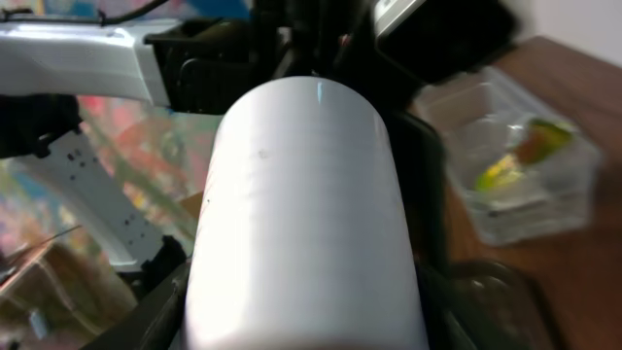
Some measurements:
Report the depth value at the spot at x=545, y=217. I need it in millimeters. 346 mm.
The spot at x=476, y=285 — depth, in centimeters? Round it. 36 cm.
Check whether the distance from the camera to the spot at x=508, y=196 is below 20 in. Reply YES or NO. YES.
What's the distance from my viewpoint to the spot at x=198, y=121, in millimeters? 1036 mm.
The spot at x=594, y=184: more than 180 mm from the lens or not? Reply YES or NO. YES.
